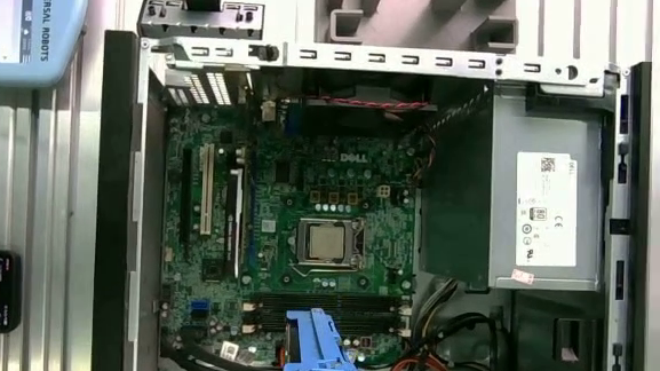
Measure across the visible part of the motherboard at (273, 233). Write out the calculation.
Real size ≈ 24.2 cm
Endpoints: (163, 232), (413, 236)
Size in the image = √((413 - 163)² + (236 - 232)²) = 250 px
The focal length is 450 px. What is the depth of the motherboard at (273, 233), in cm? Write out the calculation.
Depth = focal length × real size / size in the image = 450 × 24.2 / 250 = 43.6 cm
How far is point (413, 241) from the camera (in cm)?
45.2
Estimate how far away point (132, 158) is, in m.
0.284
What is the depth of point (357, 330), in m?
0.437
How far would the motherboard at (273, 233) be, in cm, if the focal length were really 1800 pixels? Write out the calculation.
Depth = focal length × real size / size in the image = 1800 × 24.2 / 250 = 174.2 cm
